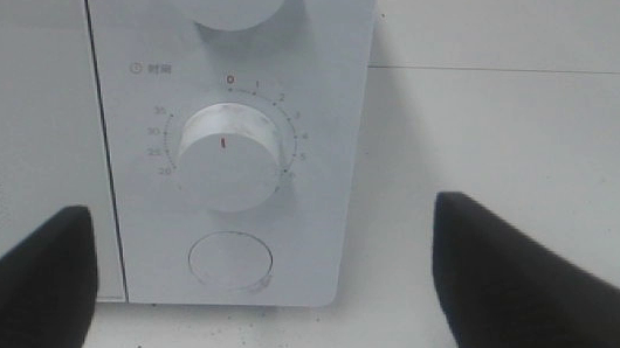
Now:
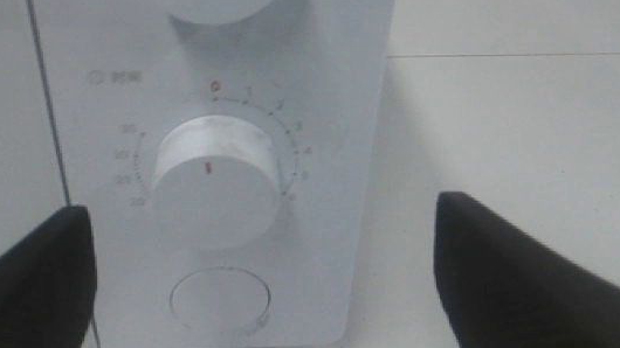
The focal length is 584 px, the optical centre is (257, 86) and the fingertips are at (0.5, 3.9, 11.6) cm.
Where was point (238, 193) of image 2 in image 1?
[246, 165]
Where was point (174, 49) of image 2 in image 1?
[198, 49]
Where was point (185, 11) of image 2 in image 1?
[206, 19]
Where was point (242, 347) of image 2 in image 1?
[247, 304]
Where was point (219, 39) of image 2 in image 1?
[234, 42]
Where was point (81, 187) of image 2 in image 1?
[120, 157]
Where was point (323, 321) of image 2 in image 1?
[316, 286]
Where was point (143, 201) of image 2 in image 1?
[170, 170]
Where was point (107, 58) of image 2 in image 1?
[145, 54]
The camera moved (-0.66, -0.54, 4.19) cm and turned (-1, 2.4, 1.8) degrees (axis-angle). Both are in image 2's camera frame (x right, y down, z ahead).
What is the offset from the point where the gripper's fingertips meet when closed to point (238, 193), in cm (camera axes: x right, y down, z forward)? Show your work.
Match in image 1: (246, 165)
Lens distortion: small
With the camera's turn undone = (246, 165) rotated by (1, -2.4, -1.8) degrees = (224, 155)
Parallax in y = 155 - 193 = -38 px
Pixels from centre = 155 - 86 = 69 px
Depth = (focal length * move down - pixels from centre * move ahead) / parallax = (584 * (-0.54) - 69 * 4.19) / (-38) = (-315.36 - 289.11) / (-38) = -604.47 / (-38) = 15.9 cm
Right of the camera = (x - centre x) * depth / focal length = (238 - 257) * 15.9 / 584 = -0.5 cm
Down from the camera = (y - centre y) * depth / focal length = (193 - 86) * 15.9 / 584 = 2.9 cm
From the fingertips = (right, down, depth) - fingertips = (-0.5, 2.9, 15.9) - (0.5, 3.9, 11.6) = (-1.0, -1.0, 4.3) cm
Between the fingers? no
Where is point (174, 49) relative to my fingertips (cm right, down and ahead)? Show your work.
Match in image 1: (198, 49)
Lens distortion: small
With the camera's turn undone = (198, 49) rotated by (1, -2.4, -1.8) degrees = (172, 41)
Parallax in y = 41 - 49 = -8 px, too small to triangulate
Depth by eye ~ 15.4 cm
Right of the camera = (x - centre x) * depth / focal length = (174 - 257) * 15.4 / 584 = -2.2 cm
Down from the camera = (y - centre y) * depth / focal length = (49 - 86) * 15.4 / 584 = -1.0 cm
From the fingertips = (right, down, depth) - fingertips = (-2.2, -1.0, 15.4) - (0.5, 3.9, 11.6) = (-2.7, -4.9, 3.8) cm
Between the fingers? no
